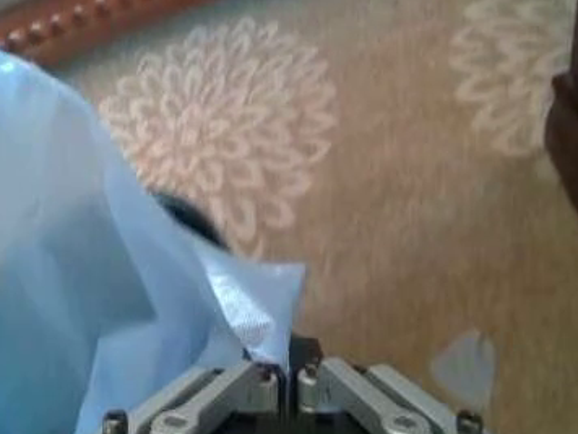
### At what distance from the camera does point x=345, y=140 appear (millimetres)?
699 mm

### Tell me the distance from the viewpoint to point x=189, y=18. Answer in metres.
0.951 m

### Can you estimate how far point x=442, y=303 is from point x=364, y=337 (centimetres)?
8.3 cm

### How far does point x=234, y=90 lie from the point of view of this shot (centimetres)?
81.0 cm

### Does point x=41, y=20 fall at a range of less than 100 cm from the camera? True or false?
true

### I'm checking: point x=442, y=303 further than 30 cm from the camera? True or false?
true

